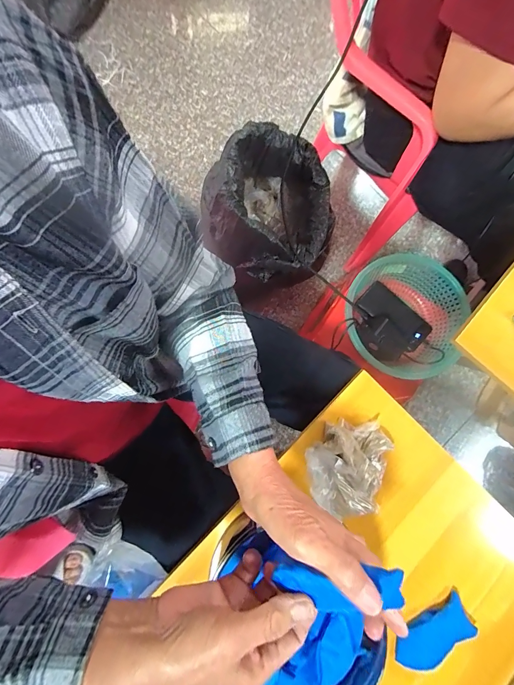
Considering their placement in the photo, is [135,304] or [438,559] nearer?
[135,304]

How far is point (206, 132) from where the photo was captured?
1.044 metres

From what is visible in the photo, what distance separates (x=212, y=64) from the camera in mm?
1089

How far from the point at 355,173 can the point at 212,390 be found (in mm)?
1027

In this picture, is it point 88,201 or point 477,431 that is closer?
point 88,201

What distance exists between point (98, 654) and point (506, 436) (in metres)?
1.102

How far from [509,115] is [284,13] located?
118.9cm

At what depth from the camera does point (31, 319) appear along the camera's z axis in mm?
183

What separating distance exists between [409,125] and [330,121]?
20.3cm

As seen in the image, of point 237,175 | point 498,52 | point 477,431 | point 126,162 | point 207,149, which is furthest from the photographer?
point 207,149

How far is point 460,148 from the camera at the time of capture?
0.523 metres

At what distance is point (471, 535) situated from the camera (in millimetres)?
406

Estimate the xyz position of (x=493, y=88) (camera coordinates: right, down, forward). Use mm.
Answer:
(321, -346, 402)

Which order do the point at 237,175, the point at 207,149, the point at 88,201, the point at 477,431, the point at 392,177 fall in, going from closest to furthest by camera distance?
the point at 88,201 < the point at 237,175 < the point at 392,177 < the point at 477,431 < the point at 207,149

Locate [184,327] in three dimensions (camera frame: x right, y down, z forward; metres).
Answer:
(-0.074, -0.017, 0.323)

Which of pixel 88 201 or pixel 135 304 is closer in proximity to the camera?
pixel 88 201

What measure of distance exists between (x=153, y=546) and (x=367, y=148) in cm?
82.1

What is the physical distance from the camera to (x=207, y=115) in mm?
1051

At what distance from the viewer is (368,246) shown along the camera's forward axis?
2.858 feet

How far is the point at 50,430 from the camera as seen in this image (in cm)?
25.7

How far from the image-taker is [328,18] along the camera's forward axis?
1.112 metres

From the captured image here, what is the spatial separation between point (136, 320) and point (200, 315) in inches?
3.31

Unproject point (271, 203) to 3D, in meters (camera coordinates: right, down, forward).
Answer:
(0.035, -0.331, 0.725)
